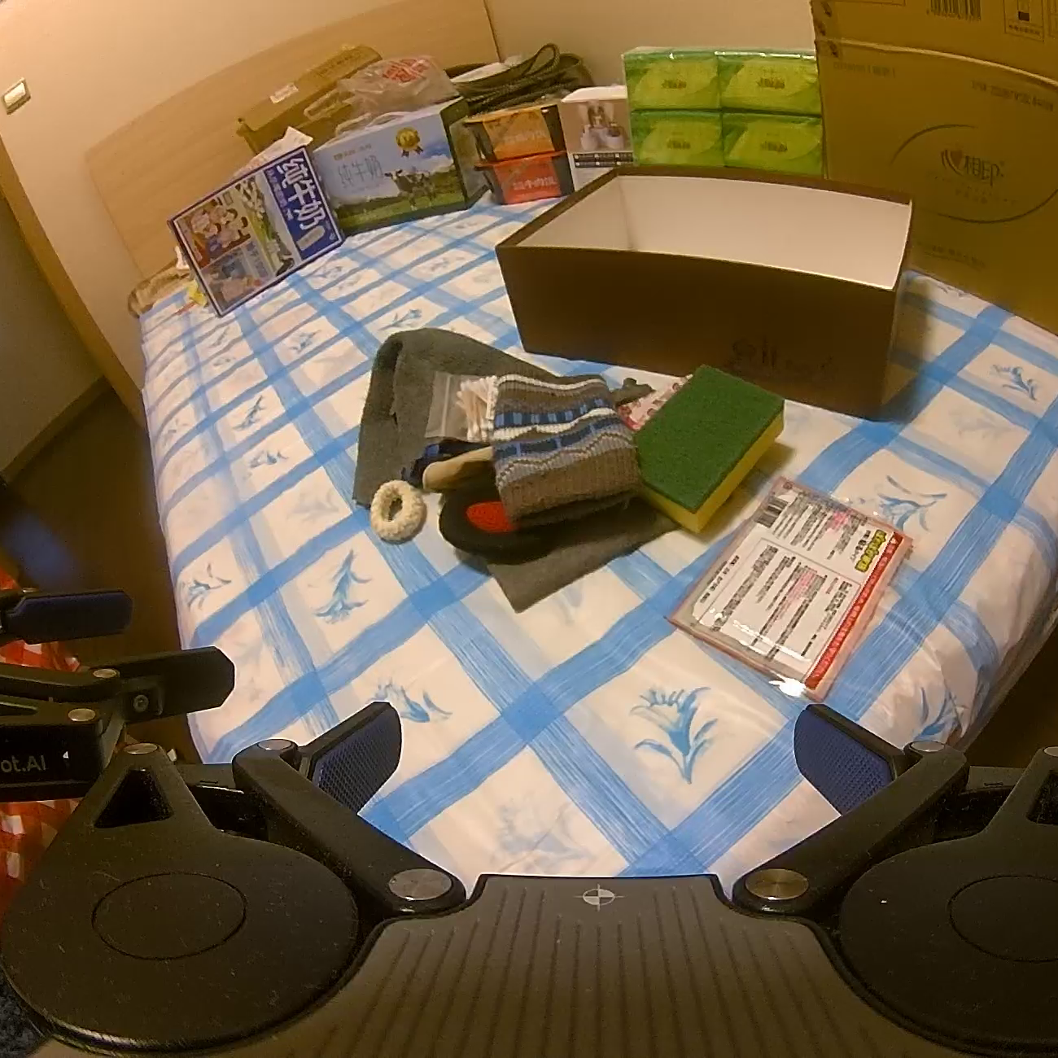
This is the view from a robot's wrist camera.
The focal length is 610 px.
<question>Scanning sideways across the image, starting from which edge, right or left, would the green-topped yellow scouring sponge at [710, 435] turn up sooner?</question>
<answer>Right</answer>
<question>After spinning the image half a turn, is the large tan corrugated carton at [1026, 126] on the right-hand side?</question>
<answer>No</answer>
